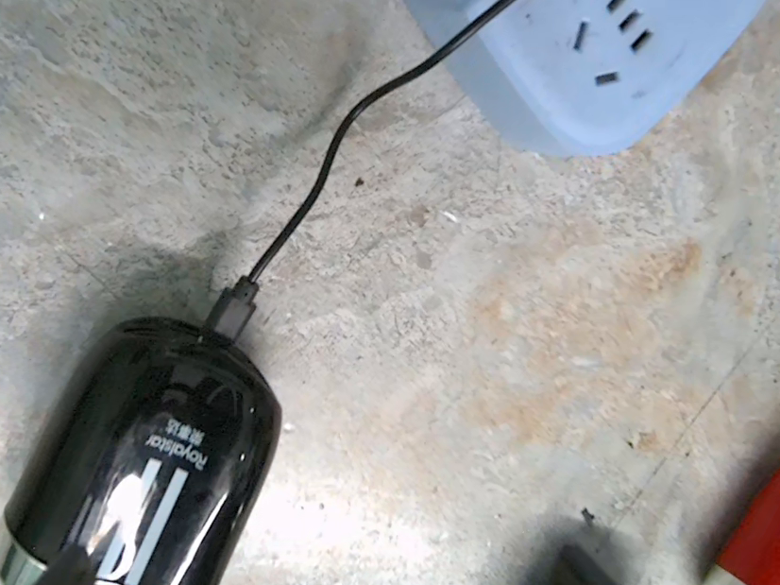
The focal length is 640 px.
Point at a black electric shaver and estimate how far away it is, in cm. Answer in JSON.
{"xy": [141, 482], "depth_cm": 14.6}
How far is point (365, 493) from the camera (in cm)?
19.9
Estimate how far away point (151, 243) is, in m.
0.172
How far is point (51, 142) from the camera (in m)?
0.163
